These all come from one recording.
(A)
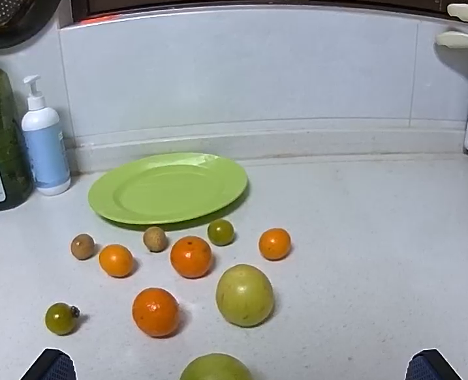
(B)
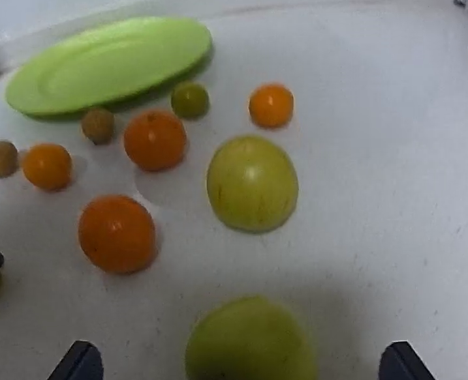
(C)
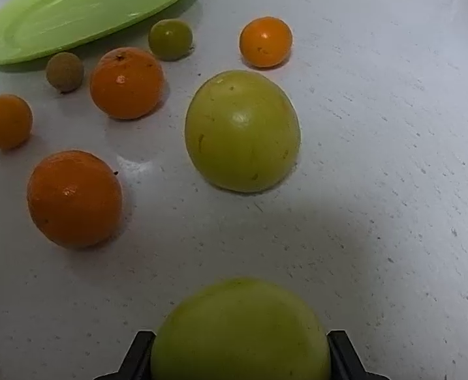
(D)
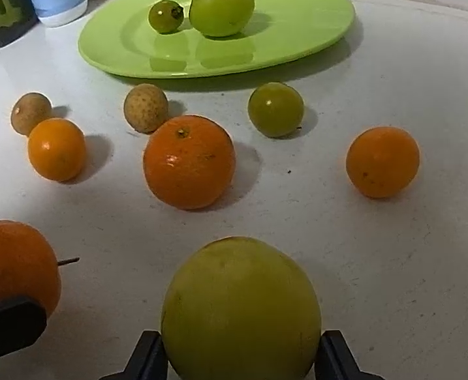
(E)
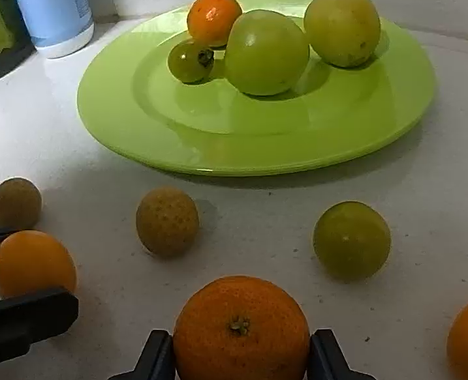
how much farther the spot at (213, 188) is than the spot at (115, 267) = 2.6 centimeters
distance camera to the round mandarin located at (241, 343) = 10.1 centimeters
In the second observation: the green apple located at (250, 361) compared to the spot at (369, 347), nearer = The green apple located at (250, 361)
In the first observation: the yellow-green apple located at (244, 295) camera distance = 31.3 centimeters
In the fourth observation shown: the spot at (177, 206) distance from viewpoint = 17.7 centimeters
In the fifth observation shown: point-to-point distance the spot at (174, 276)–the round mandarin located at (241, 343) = 6.3 centimeters
